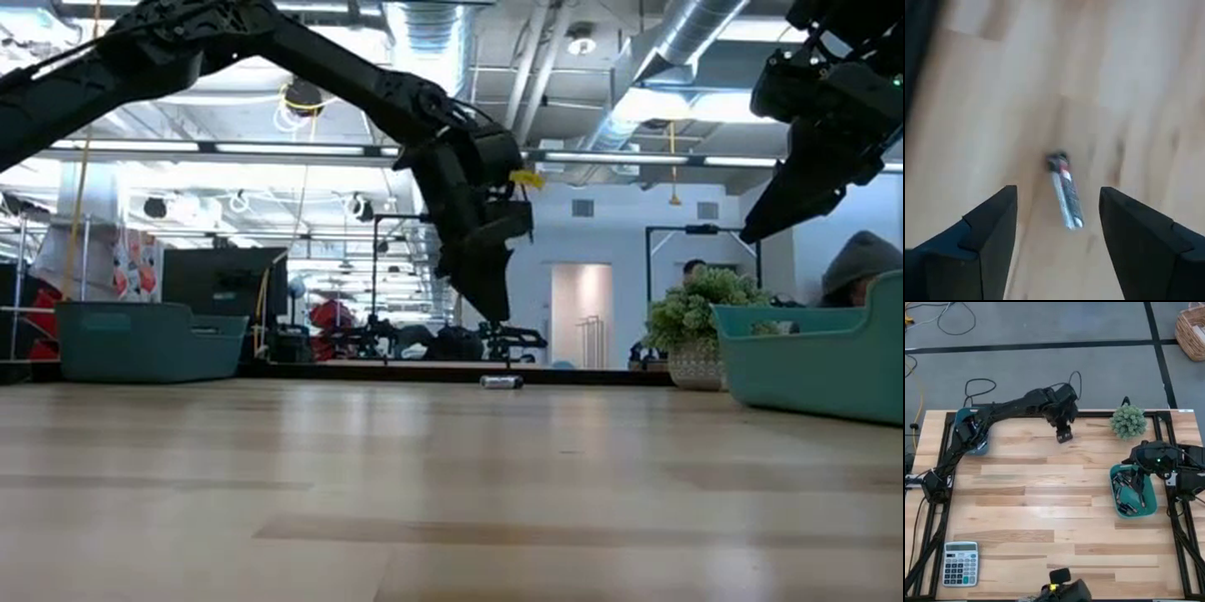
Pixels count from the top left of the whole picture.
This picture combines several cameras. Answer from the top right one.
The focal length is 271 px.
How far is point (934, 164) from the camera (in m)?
0.18
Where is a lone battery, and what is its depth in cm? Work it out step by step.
Position in the image: (1065, 191)
Edge pixels: (1055, 153), (1075, 228)
Size in pixels = sqrt((1075 - 1055)**2 + (228 - 153)**2) = 78 px
Physical size ~ 5.2 cm
Depth = focal length * physical size / size in pixels = 271 * 5.2 / 78 = 18.1 cm
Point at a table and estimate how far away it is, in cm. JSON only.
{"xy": [1165, 99], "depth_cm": 19.3}
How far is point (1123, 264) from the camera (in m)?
0.08
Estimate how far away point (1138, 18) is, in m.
0.20
